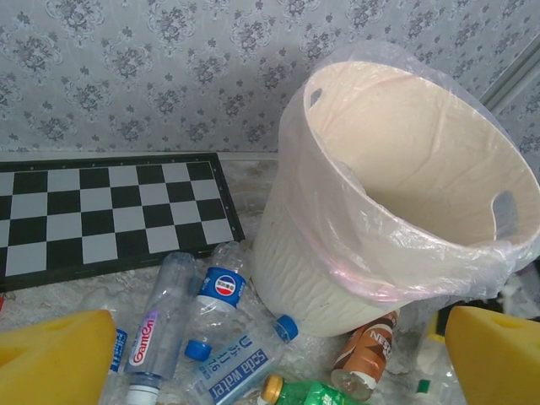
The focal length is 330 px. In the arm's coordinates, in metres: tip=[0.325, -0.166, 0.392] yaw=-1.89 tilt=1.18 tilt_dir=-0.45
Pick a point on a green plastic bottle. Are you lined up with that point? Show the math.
Green plastic bottle: at (321, 391)
Spot straight below the gripper: below the image
Error right in the image ≈ 0.153 m
Error up in the image ≈ 0.051 m
Image right, in the arm's axes = (cos(yaw), sin(yaw)) = (cos(-1.89), sin(-1.89)) = (-0.314, -0.949)
Image up, in the arm's axes = (-sin(yaw), cos(yaw)) = (0.949, -0.314)
Move = error right * image right + error up * image up = 0.153 * (-0.314, -0.949) + 0.051 * (0.949, -0.314) = (0.000, -0.161) m
New position = tip + move = (0.325, -0.166) + (0.000, -0.161) = (0.325, -0.327) m
Distance to move = sqrt(0.000^2 + (-0.161)^2) = 0.161 m
Lined up (within 0.02 m)? 0.161 >= 0.02, so no
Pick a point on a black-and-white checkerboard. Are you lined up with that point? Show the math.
Black-and-white checkerboard: at (79, 218)
Spot straight below the gripper: below the image
Error right in the image ≈ -0.180 m
Error up in the image ≈ 0.240 m
Image right, in the arm's axes = (cos(yaw), sin(yaw)) = (cos(-1.89), sin(-1.89)) = (-0.314, -0.949)
Image up, in the arm's axes = (-sin(yaw), cos(yaw)) = (0.949, -0.314)
Move = error right * image right + error up * image up = -0.180 * (-0.314, -0.949) + 0.240 * (0.949, -0.314) = (0.284, 0.095) m
New position = tip + move = (0.325, -0.166) + (0.284, 0.095) = (0.609, -0.071) m
Distance to move = sqrt(0.284^2 + 0.095^2) = 0.299 m
Lined up (within 0.02 m)? 0.299 >= 0.02, so no
